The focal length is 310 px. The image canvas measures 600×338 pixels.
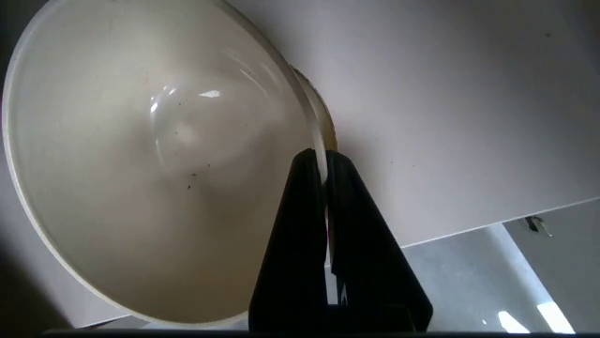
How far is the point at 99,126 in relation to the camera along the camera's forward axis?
0.177 m

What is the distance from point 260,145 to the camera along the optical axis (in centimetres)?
17.9

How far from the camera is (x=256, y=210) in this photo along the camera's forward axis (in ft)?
0.597

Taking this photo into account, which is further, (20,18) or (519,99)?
(20,18)

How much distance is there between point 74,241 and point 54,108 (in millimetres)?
72

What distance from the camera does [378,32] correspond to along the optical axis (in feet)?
0.679

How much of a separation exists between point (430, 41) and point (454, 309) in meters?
0.482

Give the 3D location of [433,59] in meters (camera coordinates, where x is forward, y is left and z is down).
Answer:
(0.197, -0.085, -0.070)

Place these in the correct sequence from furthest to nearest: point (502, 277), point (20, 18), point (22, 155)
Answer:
point (502, 277) > point (20, 18) > point (22, 155)

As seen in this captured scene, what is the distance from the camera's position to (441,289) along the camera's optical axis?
523mm

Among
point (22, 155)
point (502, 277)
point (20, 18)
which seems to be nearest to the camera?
point (22, 155)

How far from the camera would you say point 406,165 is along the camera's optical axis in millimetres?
195

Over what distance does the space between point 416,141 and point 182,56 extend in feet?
0.481

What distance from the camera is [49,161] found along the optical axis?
0.166m

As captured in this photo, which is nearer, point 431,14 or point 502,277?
point 431,14

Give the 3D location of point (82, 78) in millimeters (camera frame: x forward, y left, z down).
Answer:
(160, 114, -47)

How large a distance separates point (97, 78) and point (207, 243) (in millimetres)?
110

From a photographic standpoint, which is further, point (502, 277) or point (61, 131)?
point (502, 277)

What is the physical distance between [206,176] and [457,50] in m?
0.175

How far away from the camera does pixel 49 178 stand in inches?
6.54

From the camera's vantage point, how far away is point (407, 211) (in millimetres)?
191

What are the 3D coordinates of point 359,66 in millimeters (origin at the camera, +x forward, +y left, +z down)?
(210, -40, -70)

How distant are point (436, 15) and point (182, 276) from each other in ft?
0.733
